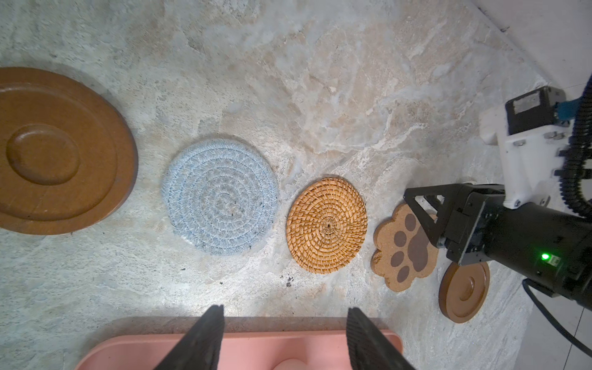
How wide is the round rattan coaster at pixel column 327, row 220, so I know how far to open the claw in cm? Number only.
10.4
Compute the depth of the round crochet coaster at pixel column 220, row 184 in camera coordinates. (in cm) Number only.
19.5
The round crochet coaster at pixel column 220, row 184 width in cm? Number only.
10.1
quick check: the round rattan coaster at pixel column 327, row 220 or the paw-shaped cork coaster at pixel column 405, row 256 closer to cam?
round rattan coaster
